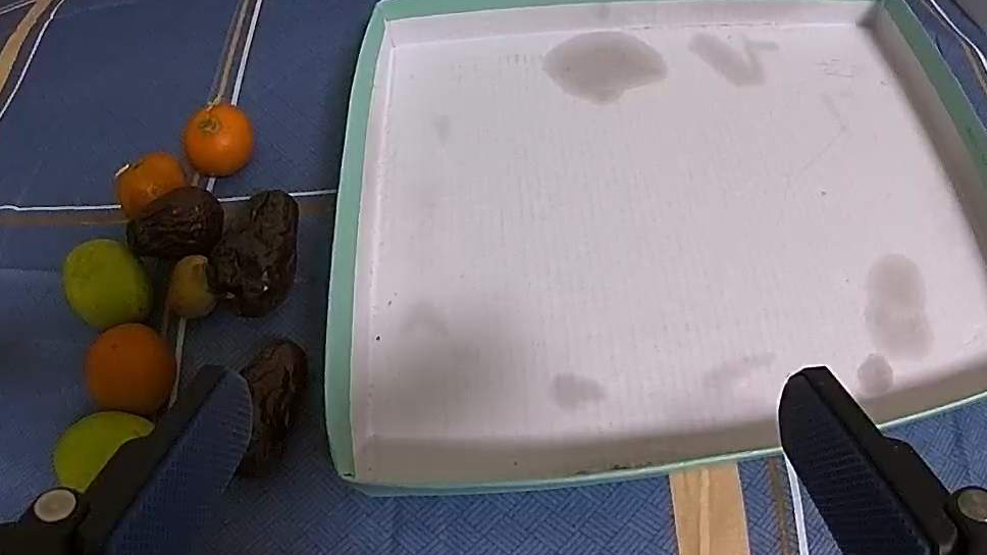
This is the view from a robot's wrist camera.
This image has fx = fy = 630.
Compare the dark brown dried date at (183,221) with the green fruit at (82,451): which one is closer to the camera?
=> The green fruit is the nearer one.
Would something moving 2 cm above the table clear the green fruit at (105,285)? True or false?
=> False
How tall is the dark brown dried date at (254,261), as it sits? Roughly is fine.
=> Its top is 3 cm up.
